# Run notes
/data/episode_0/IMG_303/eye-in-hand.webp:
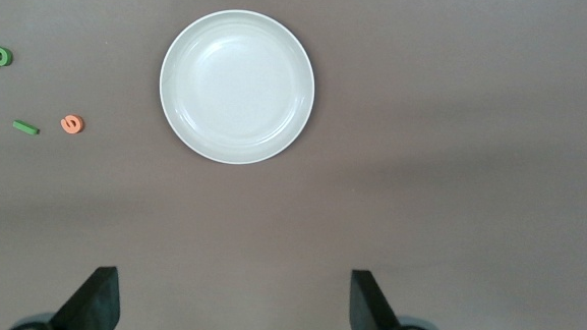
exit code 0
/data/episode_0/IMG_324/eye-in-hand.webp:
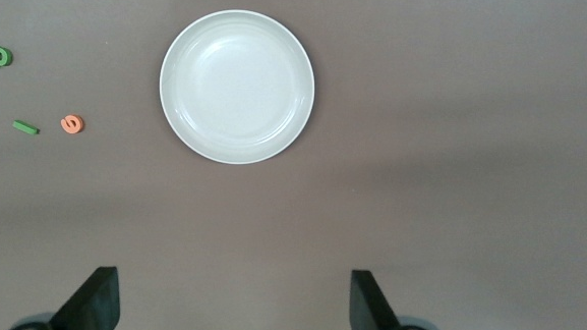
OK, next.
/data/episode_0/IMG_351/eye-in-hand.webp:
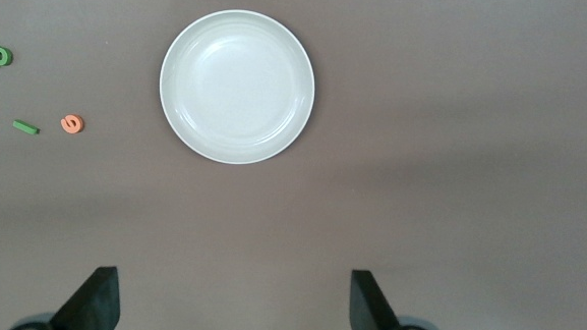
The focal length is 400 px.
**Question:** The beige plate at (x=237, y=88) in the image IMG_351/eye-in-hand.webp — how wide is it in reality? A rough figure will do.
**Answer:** 20 cm

